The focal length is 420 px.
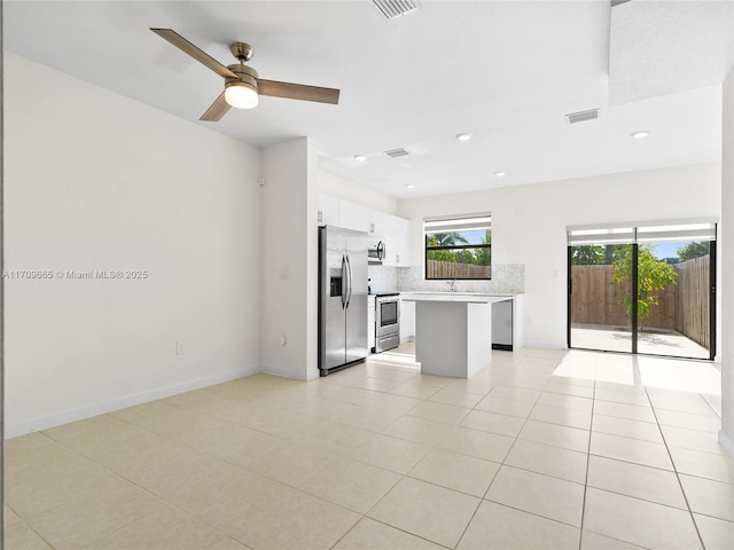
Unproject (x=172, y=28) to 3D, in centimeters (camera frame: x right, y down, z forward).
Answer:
(-125, -159, 268)

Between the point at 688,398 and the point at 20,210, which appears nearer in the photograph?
the point at 20,210

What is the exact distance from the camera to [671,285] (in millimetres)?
5816

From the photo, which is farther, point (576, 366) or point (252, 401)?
point (576, 366)

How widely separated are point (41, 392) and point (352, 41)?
3.39m

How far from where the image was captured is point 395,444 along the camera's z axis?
2.87 m

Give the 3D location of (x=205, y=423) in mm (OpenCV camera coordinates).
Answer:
(-1259, 1161, 3248)

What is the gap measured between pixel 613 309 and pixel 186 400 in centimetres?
580

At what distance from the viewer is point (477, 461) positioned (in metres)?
2.61

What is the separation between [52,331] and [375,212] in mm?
4468

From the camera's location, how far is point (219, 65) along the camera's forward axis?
2.58 m

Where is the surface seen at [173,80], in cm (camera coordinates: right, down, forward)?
(-154, -155, 331)

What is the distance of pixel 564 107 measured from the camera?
12.3 ft

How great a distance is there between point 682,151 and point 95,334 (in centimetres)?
653

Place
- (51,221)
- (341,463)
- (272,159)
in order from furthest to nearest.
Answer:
1. (272,159)
2. (51,221)
3. (341,463)

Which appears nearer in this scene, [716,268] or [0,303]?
[0,303]

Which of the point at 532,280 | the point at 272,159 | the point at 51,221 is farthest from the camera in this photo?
the point at 532,280

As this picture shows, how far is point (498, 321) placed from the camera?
6301 millimetres

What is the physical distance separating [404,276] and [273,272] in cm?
350

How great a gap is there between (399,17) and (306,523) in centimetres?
289

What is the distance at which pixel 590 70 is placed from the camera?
10.2 ft

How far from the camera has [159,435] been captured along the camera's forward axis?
3.00 m

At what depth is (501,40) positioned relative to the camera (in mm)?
2773
